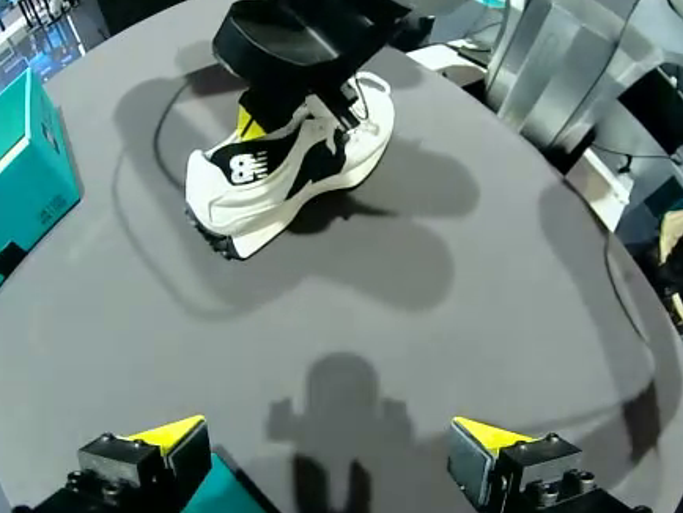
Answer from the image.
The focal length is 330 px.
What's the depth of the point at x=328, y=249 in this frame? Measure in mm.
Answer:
363
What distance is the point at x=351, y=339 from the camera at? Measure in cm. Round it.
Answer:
32
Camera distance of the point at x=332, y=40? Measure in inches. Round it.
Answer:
7
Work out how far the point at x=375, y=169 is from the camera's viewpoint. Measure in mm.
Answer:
416
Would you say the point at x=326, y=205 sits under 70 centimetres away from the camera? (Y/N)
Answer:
Y
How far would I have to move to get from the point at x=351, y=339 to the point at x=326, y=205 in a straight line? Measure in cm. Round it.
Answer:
16
